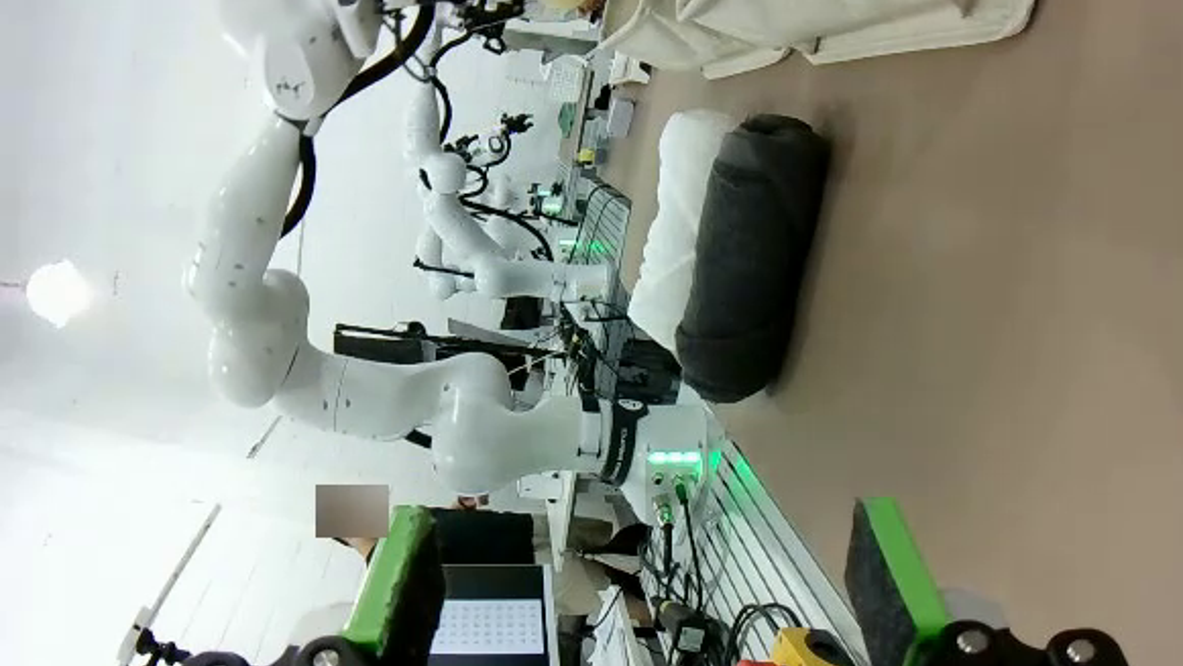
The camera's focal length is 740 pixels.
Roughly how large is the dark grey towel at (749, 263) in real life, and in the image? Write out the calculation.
Real size ≈ 21.0 cm
Endpoints: (721, 400), (781, 117)
Size in the image = √((781 − 721)² + (400 − 117)²) = 289 px
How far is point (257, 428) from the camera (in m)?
4.160
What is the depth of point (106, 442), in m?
3.565
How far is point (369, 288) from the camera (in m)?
4.303
